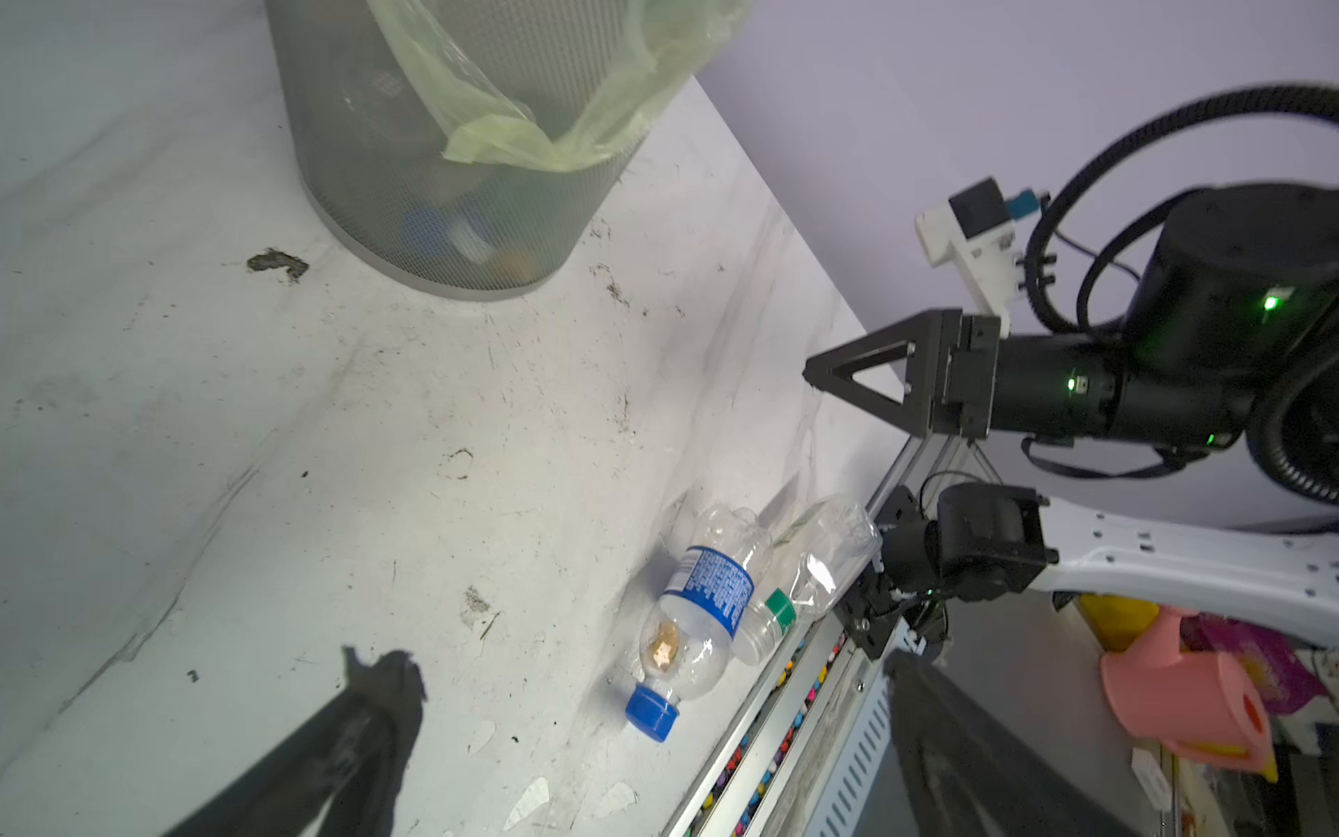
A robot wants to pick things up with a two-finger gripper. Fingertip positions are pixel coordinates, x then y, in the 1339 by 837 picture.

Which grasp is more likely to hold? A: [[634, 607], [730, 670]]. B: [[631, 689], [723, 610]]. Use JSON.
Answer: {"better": "A", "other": "too_narrow"}

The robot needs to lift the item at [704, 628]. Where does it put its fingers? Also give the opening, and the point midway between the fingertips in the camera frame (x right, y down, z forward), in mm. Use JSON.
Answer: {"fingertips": [[636, 596], [729, 675]], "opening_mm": 90, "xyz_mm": [17, 149, 332]}

